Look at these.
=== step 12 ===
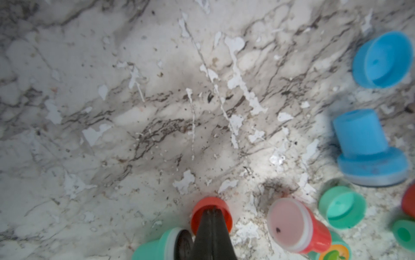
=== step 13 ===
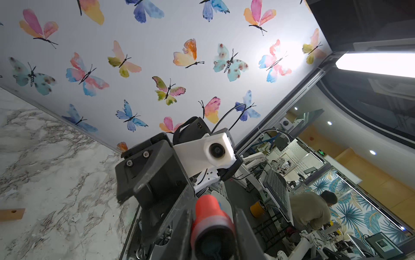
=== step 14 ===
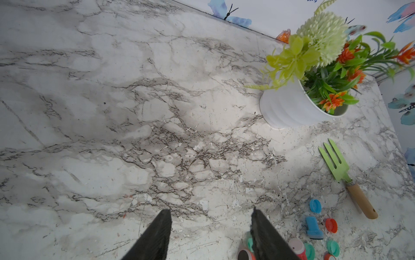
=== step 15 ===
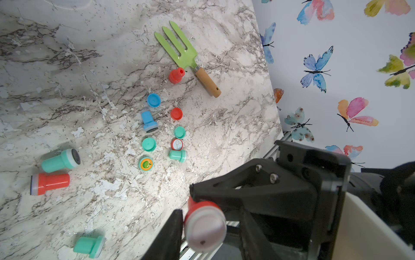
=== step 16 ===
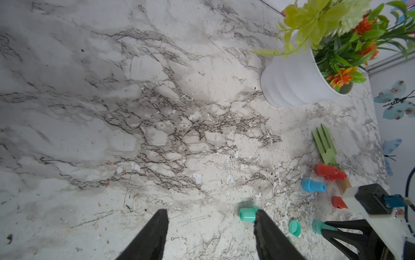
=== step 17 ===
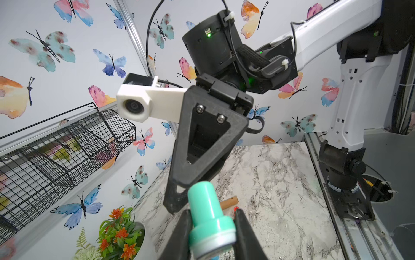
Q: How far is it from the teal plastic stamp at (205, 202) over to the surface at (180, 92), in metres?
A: ~0.102m
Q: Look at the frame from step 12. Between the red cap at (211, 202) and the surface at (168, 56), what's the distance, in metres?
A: ~0.086m
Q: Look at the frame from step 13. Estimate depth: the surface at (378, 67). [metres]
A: ~0.441m
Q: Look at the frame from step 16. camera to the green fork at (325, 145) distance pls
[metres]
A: ~0.378m
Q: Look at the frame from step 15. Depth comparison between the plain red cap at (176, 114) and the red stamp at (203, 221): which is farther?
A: the plain red cap
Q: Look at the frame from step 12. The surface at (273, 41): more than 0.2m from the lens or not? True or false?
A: false
